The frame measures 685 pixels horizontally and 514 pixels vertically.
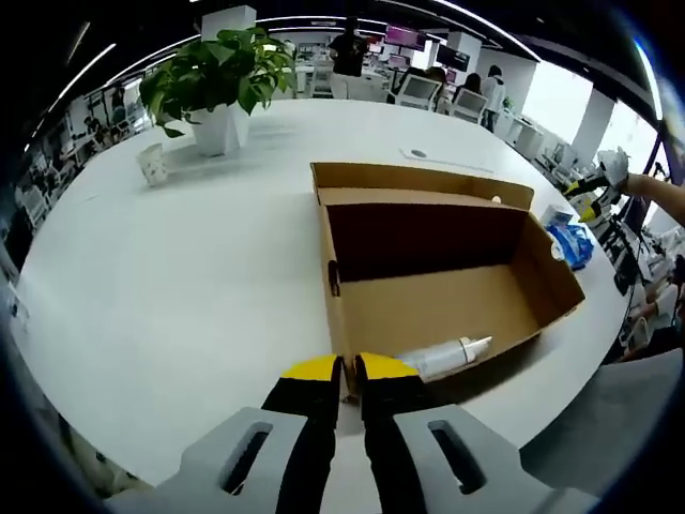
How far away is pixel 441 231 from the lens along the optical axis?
0.242 meters

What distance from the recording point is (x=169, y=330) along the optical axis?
7.17 inches

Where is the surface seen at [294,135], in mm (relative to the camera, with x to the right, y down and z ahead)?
(-143, -307, 511)

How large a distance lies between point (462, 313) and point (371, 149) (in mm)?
411

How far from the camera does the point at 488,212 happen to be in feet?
0.770

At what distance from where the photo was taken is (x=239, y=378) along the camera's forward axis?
0.169 meters

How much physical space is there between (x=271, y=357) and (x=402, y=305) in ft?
0.478

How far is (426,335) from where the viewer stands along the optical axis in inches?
8.53

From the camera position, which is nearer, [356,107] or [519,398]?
[519,398]

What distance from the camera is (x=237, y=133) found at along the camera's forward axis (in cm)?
41.2

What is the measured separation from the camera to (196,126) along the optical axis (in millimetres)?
349

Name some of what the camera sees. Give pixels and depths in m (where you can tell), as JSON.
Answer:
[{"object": "white bottle", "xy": [444, 357], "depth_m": 0.175}, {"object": "potted plant", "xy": [218, 75]}, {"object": "open cardboard shoe box", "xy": [429, 299], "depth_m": 0.245}, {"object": "small cup", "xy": [151, 164]}]

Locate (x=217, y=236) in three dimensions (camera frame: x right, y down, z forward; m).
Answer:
(-0.184, -0.026, 0.275)

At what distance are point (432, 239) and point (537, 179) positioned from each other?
0.771 m

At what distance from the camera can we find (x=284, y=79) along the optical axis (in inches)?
15.33

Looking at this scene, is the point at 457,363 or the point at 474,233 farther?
the point at 474,233

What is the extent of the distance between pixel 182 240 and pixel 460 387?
15.65 inches

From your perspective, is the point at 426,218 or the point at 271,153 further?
the point at 271,153
